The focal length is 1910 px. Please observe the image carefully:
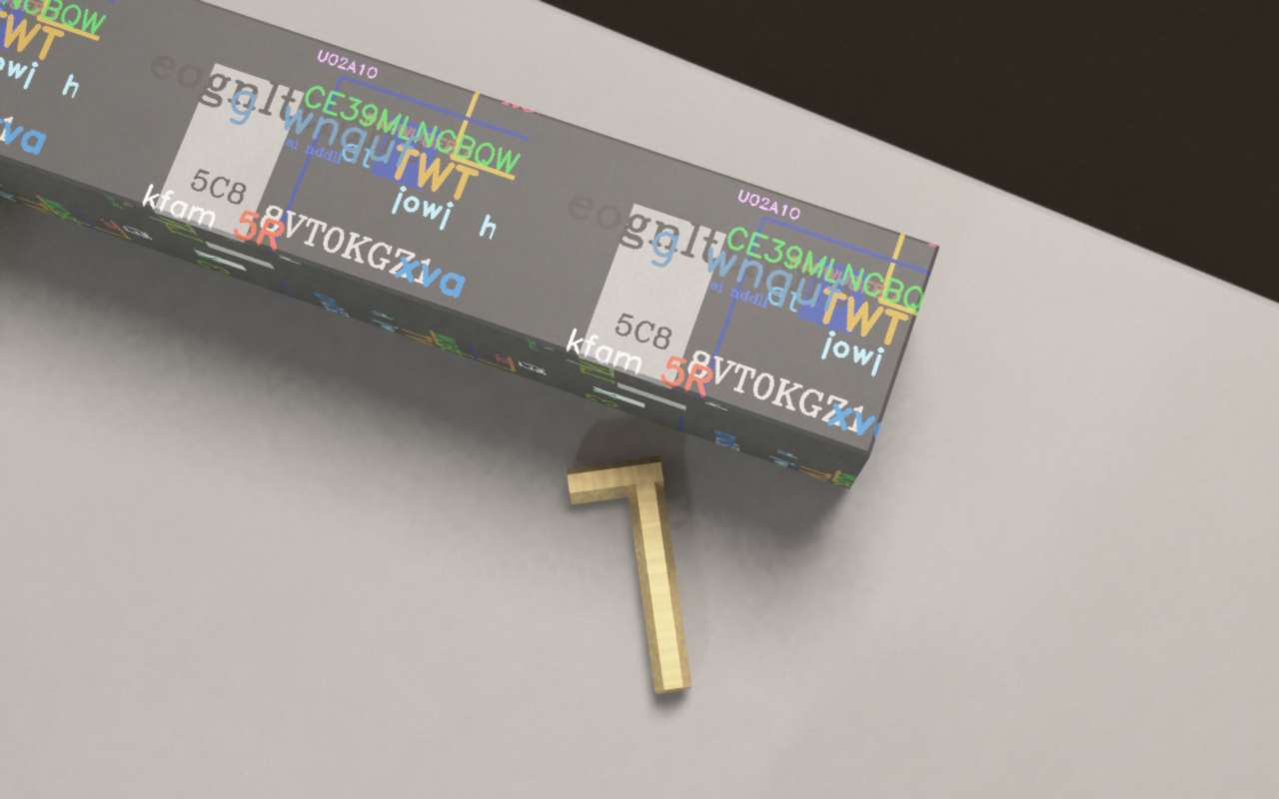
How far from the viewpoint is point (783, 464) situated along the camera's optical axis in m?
0.392

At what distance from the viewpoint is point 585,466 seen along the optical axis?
392 millimetres

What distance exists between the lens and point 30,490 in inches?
15.58

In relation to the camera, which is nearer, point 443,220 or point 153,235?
point 443,220

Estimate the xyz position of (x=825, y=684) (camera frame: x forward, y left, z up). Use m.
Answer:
(0.386, -0.038, -0.058)

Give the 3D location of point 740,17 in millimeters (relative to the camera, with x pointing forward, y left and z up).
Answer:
(1111, -59, 222)

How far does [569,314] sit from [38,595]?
12.7 centimetres

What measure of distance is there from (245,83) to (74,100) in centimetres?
3.3

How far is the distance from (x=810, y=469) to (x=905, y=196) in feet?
0.211

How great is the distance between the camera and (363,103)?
0.370 metres

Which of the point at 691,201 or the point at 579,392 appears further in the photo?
the point at 579,392

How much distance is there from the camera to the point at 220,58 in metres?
0.372

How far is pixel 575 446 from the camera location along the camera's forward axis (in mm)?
396

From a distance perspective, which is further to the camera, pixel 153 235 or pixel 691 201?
pixel 153 235

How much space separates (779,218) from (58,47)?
144 millimetres

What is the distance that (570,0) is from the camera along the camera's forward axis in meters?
1.199

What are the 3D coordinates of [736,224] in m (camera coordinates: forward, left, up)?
(0.364, -0.019, 0.033)

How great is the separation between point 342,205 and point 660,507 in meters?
0.088

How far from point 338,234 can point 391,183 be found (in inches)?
0.56

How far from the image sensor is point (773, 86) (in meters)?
1.191

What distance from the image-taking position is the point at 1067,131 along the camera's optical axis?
42.06 inches
